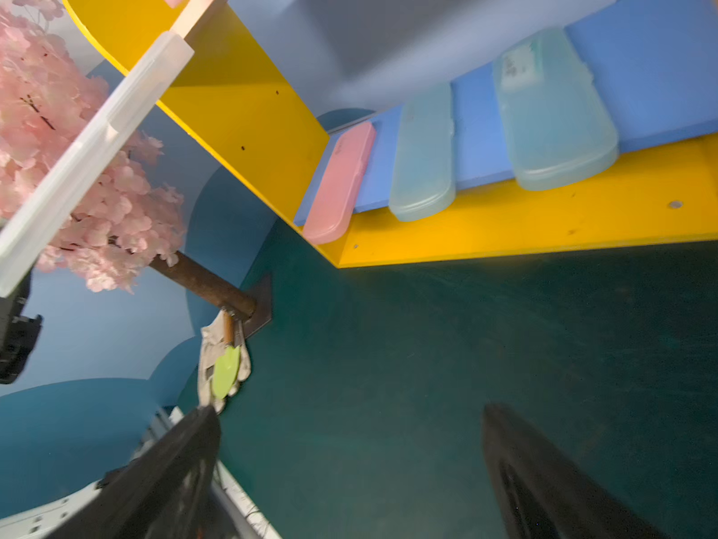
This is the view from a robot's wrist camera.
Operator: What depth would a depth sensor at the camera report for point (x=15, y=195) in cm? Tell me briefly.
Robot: Depth: 32.4 centimetres.
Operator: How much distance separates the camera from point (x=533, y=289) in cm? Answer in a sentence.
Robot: The depth is 38.3 centimetres.
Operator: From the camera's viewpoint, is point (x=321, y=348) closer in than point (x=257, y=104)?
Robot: no
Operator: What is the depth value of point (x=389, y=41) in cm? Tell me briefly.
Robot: Looks like 53.6 centimetres.
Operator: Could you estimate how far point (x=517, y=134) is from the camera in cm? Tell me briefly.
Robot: Depth: 30.1 centimetres.
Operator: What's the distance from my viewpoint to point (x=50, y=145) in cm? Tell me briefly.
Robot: Looks like 35.9 centimetres.
